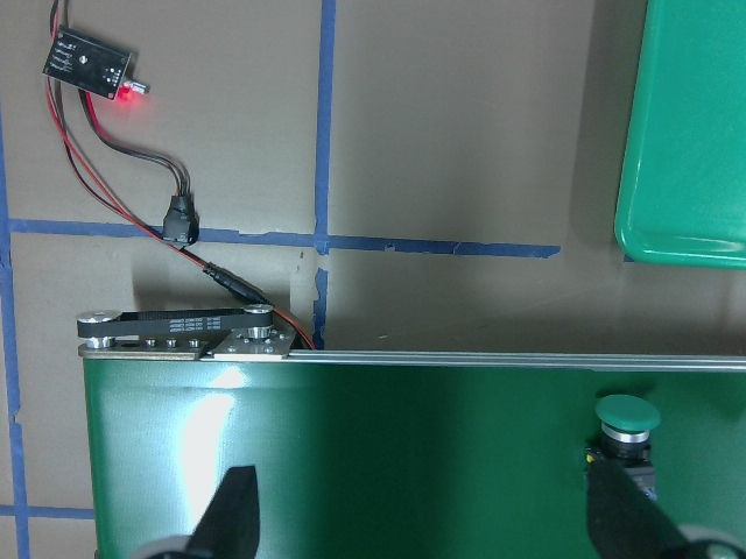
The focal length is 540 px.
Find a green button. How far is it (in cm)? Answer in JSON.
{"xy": [631, 414], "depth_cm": 35.1}
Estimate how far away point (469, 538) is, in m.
0.376
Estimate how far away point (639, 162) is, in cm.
38.7
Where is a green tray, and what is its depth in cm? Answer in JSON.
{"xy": [682, 192], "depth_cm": 41.5}
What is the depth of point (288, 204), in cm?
40.9
